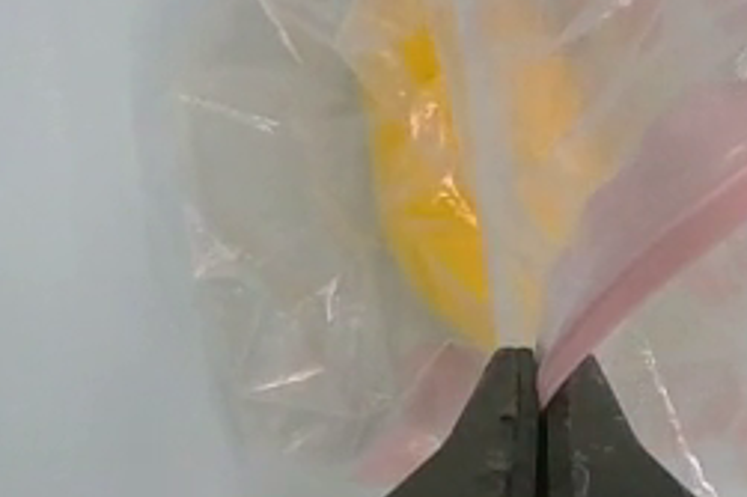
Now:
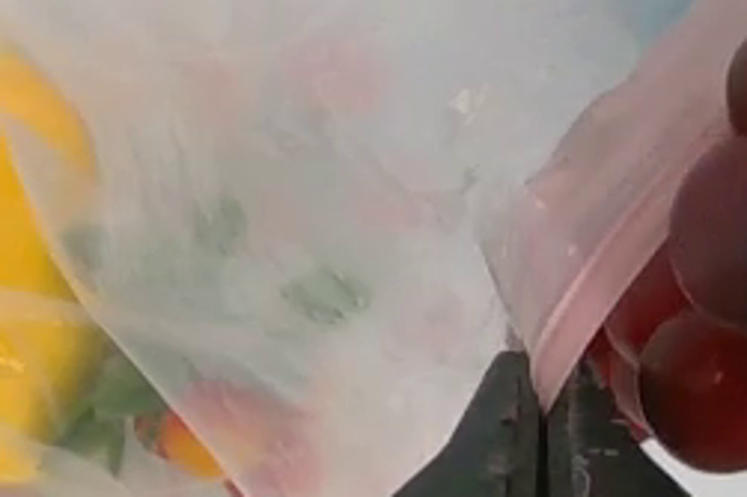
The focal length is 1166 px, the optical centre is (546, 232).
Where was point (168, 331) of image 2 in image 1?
hidden
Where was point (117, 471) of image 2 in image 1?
out of view
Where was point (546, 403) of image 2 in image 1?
on the gripper
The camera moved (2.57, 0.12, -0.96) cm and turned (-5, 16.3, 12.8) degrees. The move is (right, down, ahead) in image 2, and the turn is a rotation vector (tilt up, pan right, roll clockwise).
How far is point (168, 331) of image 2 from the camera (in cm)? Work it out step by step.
In image 1: hidden, so can't triangulate
Estimated depth ≈ 32.4 cm
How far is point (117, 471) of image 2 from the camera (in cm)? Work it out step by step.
In image 1: out of view, so can't triangulate
Estimated depth ≈ 32.2 cm
